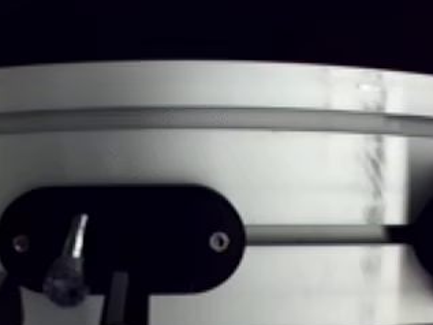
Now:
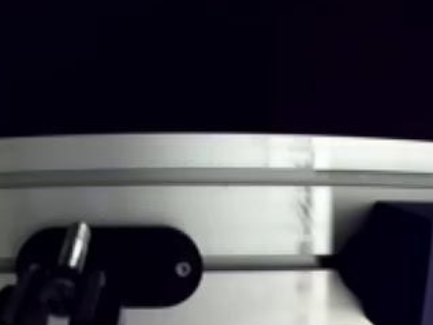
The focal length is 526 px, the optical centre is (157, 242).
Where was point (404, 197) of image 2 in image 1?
out of view
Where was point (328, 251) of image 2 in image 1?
[402, 221]
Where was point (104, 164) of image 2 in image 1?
[114, 101]
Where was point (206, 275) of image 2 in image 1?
[250, 250]
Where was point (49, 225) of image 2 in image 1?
[43, 184]
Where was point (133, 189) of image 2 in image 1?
[156, 133]
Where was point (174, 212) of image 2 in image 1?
[208, 165]
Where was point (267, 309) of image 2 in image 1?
[325, 295]
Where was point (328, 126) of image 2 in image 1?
[401, 60]
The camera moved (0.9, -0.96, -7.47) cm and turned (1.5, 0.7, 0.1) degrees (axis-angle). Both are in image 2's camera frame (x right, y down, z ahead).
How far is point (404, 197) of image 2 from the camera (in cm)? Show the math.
In image 1: out of view, so can't triangulate
Estimated depth ~ 29.1 cm
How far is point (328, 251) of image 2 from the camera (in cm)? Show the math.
In image 1: (402, 221)
Lens distortion: too large to triangulate
Estimated depth ~ 29.7 cm
